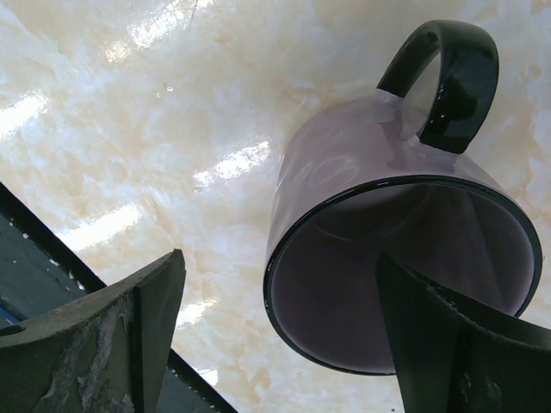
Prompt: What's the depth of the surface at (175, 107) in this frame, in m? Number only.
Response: 0.178

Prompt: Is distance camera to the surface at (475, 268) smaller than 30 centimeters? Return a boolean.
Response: true

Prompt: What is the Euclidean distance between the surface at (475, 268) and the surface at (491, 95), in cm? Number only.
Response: 7.4

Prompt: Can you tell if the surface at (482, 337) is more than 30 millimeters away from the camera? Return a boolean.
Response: true

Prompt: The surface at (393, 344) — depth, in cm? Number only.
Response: 12.4

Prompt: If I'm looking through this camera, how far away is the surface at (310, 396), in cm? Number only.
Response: 30.4

